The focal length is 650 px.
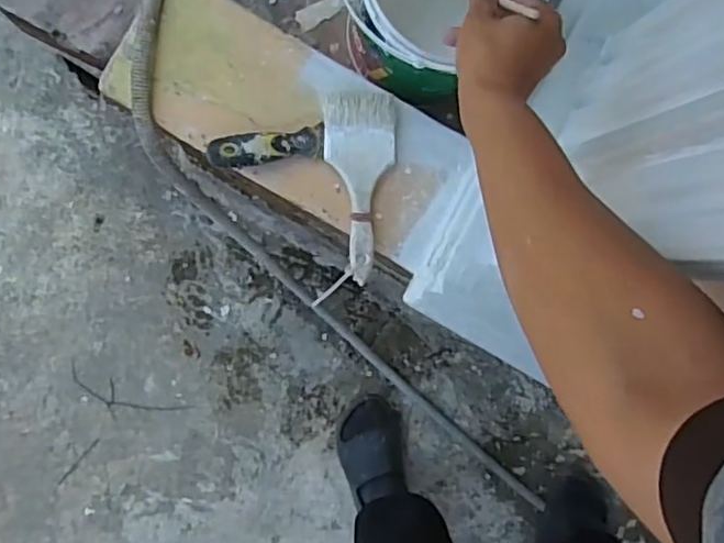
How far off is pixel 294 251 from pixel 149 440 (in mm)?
405

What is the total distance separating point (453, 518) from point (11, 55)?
3.698 feet

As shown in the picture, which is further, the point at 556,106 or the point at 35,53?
the point at 35,53

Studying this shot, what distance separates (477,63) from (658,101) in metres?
0.163

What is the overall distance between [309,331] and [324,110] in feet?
1.867

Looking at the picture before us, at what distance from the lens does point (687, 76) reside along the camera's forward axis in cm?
48.2

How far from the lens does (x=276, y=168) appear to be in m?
0.668

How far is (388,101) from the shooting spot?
2.220 ft

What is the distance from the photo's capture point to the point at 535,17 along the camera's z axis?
448mm

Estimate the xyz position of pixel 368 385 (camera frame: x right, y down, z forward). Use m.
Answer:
(0.015, 0.203, 1.186)

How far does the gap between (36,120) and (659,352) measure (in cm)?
110.4

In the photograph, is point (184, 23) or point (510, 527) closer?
point (184, 23)

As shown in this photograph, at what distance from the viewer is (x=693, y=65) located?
1.574 feet

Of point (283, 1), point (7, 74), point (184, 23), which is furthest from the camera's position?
point (7, 74)

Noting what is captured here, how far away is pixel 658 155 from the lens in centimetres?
46.3

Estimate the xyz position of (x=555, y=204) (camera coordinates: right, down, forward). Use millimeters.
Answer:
(113, -39, 373)

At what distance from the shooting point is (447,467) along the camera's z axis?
3.978 ft

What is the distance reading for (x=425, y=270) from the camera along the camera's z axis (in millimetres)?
682

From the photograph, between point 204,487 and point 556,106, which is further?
point 204,487

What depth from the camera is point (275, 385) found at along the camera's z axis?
116.4cm

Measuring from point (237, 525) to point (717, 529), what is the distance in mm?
1063

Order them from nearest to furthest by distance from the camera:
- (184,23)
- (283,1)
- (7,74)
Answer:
(184,23), (283,1), (7,74)

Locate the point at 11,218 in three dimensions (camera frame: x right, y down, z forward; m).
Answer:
(-0.582, -0.091, 1.105)
